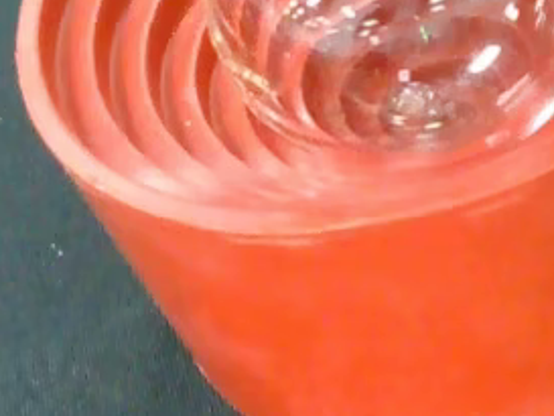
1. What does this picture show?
A close-up of a shiny, clear glass-like object resting in a red-orange holder with concentric ridges, on a dark surface.
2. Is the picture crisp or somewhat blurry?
Somewhat blurry
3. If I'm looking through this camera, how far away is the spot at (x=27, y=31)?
155 mm.
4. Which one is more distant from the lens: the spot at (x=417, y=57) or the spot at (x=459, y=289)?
The spot at (x=417, y=57).
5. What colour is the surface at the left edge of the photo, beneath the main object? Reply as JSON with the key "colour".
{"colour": "dark grey"}
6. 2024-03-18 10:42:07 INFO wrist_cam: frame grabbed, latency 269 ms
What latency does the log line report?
269 ms
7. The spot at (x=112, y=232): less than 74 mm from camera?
No.
